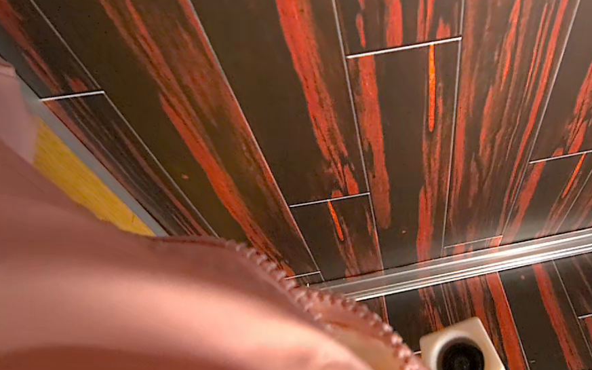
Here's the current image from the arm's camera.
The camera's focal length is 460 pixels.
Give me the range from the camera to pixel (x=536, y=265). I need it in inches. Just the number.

31.1

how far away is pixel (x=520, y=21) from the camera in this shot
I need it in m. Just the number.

0.396

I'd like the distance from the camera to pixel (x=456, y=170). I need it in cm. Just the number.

58.3

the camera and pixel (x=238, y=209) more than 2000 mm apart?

nope

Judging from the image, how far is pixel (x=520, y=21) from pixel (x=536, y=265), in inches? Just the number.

21.5

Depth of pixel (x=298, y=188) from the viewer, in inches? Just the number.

23.6

